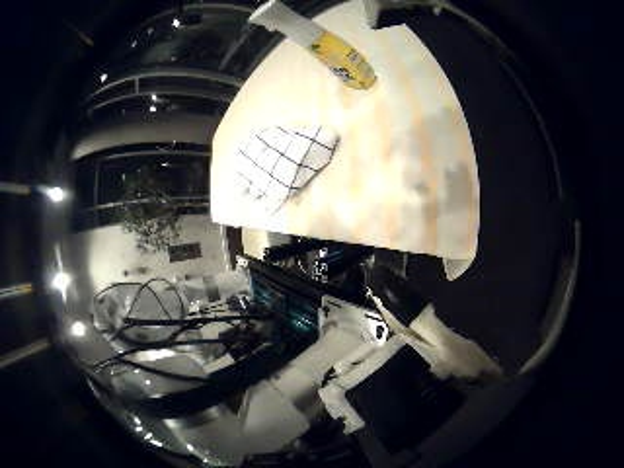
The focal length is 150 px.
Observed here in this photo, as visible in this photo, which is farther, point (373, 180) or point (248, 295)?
point (248, 295)

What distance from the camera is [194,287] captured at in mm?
387

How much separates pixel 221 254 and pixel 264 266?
10.779 feet

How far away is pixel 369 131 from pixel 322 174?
0.433 feet

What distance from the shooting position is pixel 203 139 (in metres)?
1.989

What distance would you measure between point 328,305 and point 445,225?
0.796 feet

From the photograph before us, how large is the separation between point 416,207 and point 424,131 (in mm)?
125

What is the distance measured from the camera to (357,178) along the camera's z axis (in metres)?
0.262

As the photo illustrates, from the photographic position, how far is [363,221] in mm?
264

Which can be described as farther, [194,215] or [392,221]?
[194,215]

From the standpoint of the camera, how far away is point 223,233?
309.4 cm

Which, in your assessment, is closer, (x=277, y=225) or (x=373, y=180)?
(x=373, y=180)

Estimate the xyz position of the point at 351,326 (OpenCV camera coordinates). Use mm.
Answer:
(75, 173, 229)

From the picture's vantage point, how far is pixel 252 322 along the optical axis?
0.505 meters

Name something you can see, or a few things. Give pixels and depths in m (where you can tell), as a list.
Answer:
- checked cloth (283, 160): 0.297 m
- spray bottle (336, 55)
- table (408, 174): 0.199 m

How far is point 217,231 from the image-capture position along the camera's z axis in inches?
120.70

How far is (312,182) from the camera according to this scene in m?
0.339

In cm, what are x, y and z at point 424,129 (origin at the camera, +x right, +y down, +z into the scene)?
(18.1, -15.8, 16.6)
